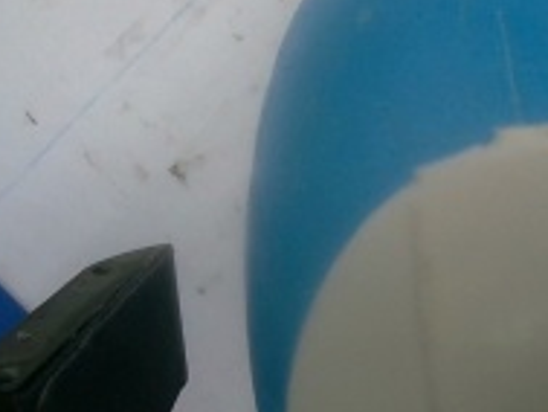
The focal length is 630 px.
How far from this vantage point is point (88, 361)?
7.8 centimetres

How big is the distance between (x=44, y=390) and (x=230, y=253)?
15.9cm

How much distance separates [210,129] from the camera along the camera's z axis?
0.23m

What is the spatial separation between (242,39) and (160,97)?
0.116 ft

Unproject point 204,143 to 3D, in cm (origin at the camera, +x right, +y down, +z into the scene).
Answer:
(-2.3, -2.2, 23.0)

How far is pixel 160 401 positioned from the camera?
100mm

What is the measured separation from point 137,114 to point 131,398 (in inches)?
6.31

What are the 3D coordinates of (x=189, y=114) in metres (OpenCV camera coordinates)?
(-0.028, -0.032, 0.232)

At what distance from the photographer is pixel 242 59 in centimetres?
22.8

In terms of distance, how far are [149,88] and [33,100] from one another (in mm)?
43

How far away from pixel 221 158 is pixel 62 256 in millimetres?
68

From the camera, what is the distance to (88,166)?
0.786ft

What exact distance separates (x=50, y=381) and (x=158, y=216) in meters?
0.17

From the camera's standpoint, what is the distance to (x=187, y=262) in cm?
23.1

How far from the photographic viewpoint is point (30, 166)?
244 millimetres

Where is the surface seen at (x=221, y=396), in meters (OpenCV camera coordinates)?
(-0.018, 0.068, 0.228)

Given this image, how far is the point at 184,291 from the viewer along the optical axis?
231mm

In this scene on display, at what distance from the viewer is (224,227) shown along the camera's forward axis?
0.749ft
